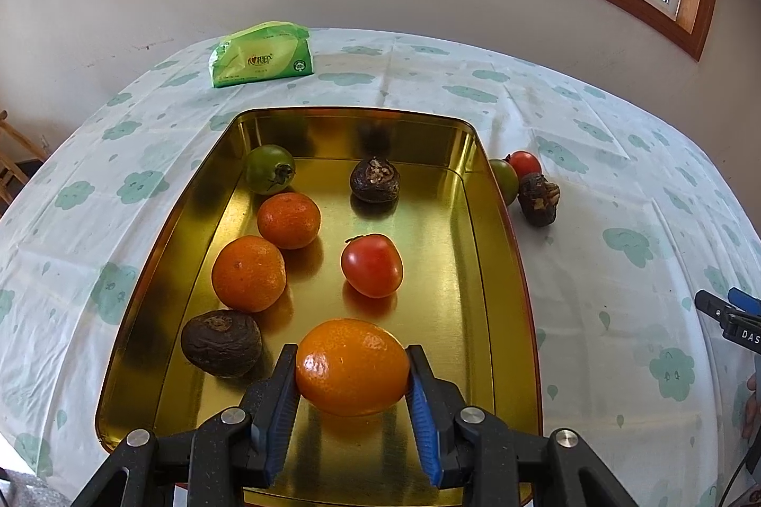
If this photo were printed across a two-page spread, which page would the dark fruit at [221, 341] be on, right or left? left
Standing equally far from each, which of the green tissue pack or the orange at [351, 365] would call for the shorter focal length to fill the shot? the green tissue pack
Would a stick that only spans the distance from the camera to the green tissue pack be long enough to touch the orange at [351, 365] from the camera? yes
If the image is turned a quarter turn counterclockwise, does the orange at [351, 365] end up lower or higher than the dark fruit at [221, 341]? higher
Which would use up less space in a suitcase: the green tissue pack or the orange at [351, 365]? the orange
